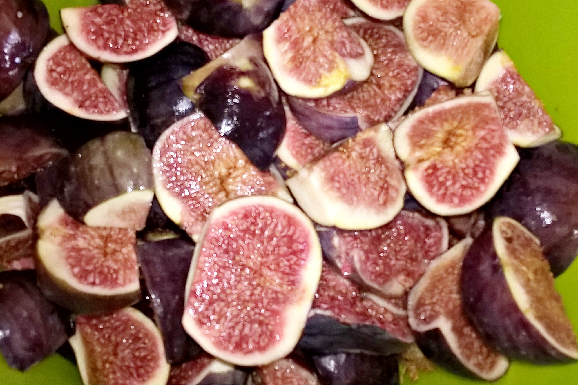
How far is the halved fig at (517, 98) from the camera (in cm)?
32.2
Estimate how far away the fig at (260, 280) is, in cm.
28.6
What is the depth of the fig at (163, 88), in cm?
33.0
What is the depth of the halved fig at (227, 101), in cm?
31.0
